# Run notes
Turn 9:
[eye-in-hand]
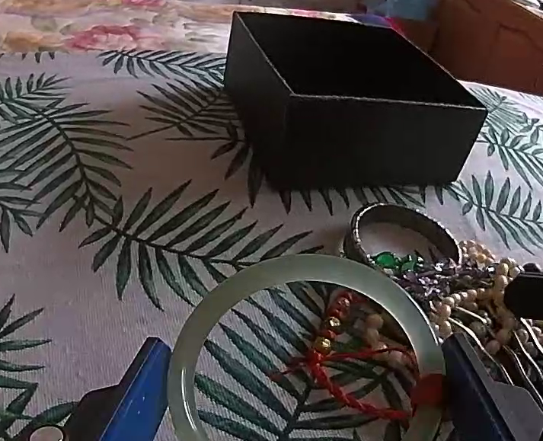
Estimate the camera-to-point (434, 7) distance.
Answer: 182.1 cm
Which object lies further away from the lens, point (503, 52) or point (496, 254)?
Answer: Point (503, 52)
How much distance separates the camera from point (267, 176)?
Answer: 25.4 cm
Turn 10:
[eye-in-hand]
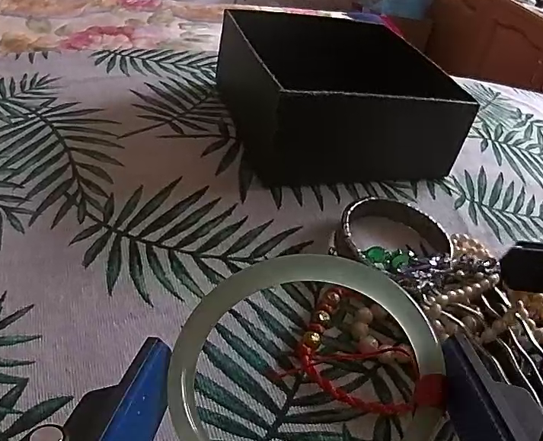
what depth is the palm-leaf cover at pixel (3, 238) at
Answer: 19.2 cm
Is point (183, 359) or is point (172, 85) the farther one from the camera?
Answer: Point (172, 85)
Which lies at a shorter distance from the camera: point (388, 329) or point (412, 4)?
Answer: Point (388, 329)
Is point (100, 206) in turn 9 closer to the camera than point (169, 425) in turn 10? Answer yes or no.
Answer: No
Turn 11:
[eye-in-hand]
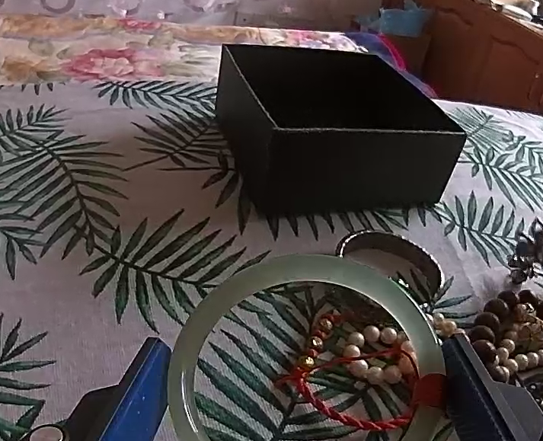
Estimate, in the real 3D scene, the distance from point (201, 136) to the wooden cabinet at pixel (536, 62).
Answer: 152.2 cm
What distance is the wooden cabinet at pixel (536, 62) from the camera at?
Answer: 138.5 cm
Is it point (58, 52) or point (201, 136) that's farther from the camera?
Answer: Point (58, 52)
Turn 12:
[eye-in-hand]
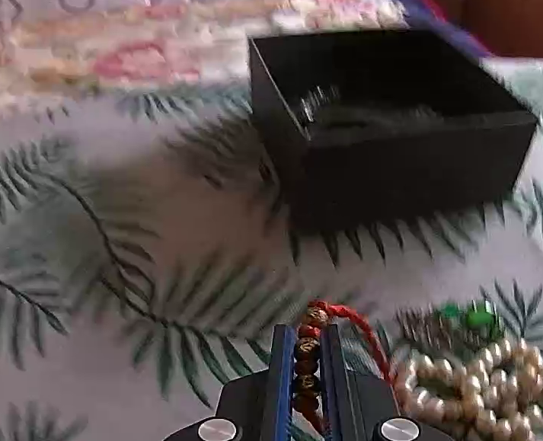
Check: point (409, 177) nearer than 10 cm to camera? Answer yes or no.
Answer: No
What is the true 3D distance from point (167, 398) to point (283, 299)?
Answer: 6.6 cm
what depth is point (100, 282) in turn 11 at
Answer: 21.0 cm
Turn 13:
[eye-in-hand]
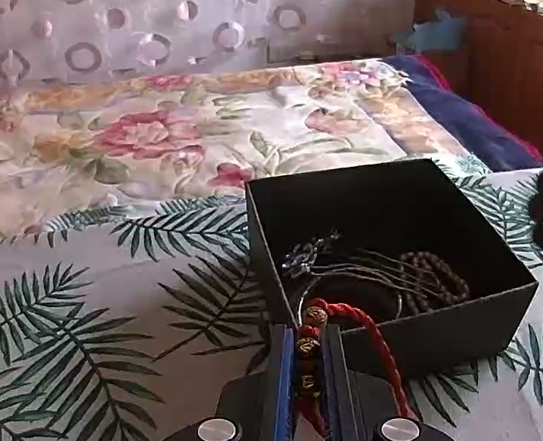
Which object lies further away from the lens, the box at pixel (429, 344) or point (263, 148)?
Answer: Point (263, 148)
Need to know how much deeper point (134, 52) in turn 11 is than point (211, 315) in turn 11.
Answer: 102.7 cm
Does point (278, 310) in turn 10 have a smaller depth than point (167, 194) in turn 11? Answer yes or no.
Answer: Yes
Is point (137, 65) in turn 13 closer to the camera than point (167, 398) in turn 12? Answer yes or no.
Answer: No
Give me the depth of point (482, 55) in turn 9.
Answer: 163.5 cm
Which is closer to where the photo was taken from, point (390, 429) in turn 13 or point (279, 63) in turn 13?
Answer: Point (390, 429) in turn 13
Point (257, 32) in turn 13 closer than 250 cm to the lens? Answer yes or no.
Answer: Yes
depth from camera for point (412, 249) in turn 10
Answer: 23.3 cm
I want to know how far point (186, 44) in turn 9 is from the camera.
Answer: 110.3 cm
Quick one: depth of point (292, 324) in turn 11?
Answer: 21.0 cm
